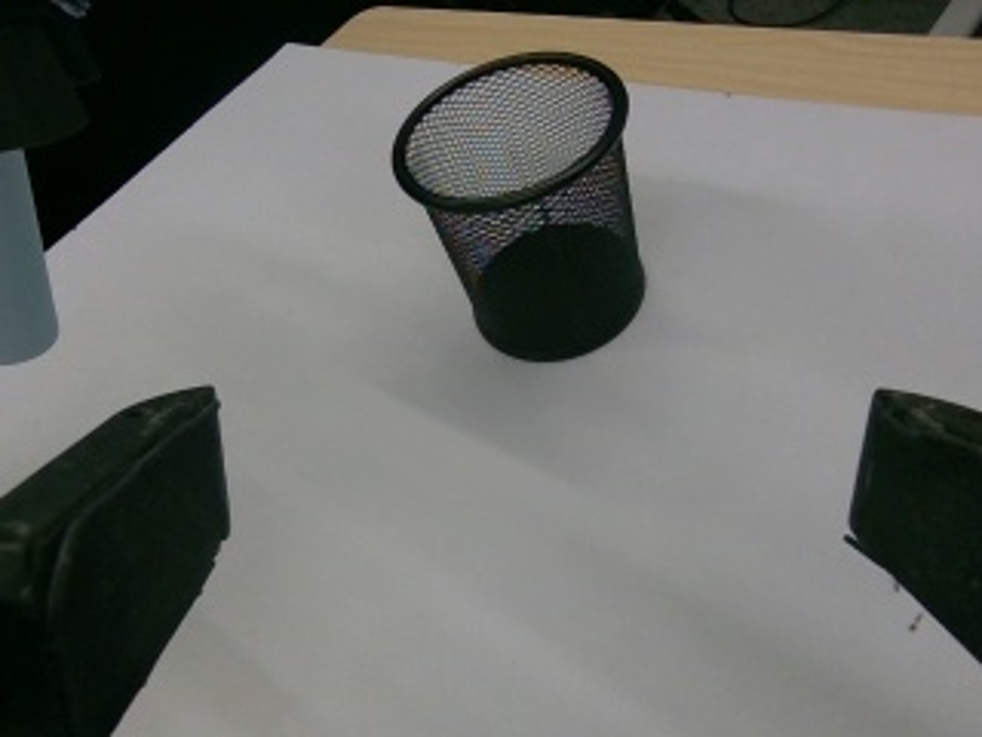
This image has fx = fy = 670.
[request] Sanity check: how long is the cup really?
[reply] Approx. 12.7 cm
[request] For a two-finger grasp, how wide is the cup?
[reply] Approx. 7.7 cm
